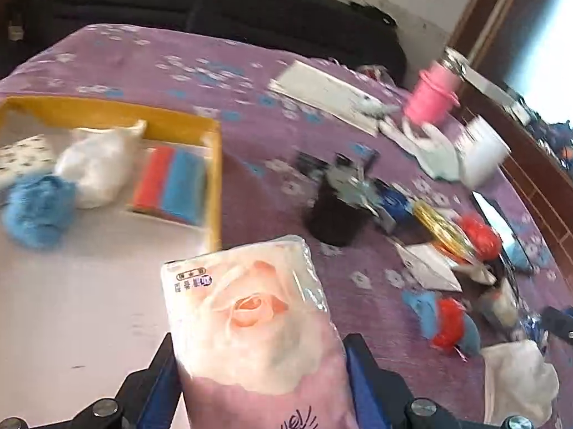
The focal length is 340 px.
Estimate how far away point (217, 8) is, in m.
1.19
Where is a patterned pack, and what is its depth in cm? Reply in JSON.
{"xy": [14, 162], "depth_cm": 22.0}
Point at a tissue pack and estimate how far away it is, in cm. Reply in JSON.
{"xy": [261, 351], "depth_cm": 10.4}
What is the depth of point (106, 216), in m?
0.25
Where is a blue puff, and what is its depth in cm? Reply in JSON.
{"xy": [39, 209], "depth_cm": 19.7}
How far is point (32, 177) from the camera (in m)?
0.20
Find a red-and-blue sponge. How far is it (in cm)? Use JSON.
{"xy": [172, 187], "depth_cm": 26.8}
